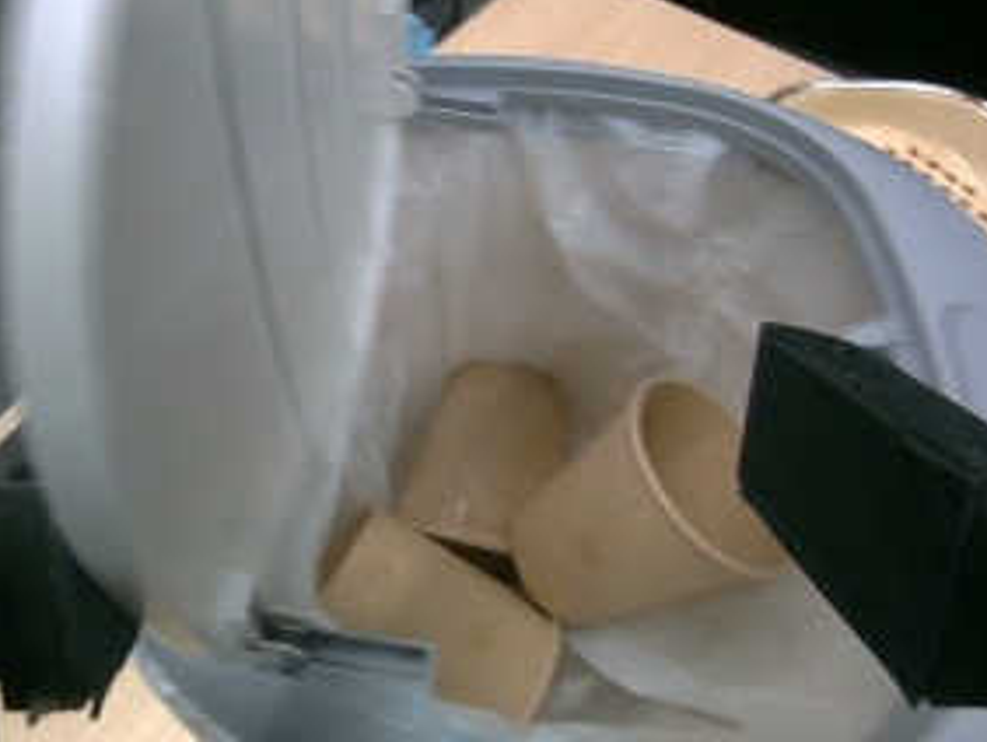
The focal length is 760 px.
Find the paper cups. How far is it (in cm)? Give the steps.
Location: (635, 495)
Edge pixels: (606, 432), (667, 607)
Apparent size = √((667 − 606)² + (607 − 432)²) = 185 px
Physical size ≈ 6.4 cm
Depth = focal length × physical size / apparent size = 760 × 6.4 / 185 = 26.3 cm
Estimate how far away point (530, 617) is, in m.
0.282
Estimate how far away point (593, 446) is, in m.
0.274
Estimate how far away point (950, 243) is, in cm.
18.6
